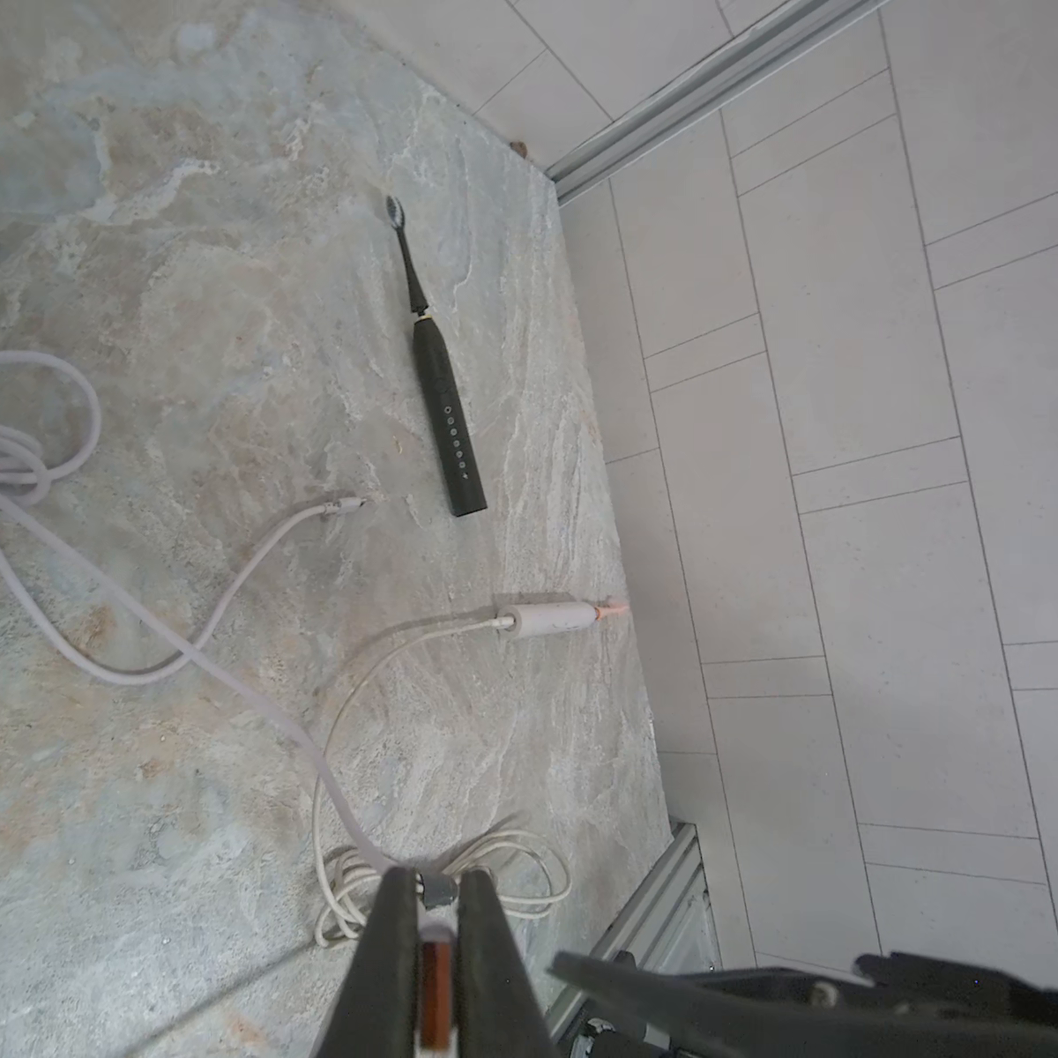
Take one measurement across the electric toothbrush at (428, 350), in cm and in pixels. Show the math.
True span ≈ 22.3 cm
Edge pixels: (390, 198), (470, 513)
Span in the image = √((470 - 390)² + (513 - 198)²) = 325 px
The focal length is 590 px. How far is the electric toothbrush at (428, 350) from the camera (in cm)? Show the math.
Distance from the camera = focal length · true span / span in the image = 590 · 22.3 / 325 = 40.5 cm
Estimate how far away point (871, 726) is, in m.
0.563
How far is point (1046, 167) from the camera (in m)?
0.452
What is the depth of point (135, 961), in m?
0.236
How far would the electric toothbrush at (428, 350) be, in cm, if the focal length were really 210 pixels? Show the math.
Distance from the camera = focal length · true span / span in the image = 210 · 22.3 / 325 = 14.4 cm
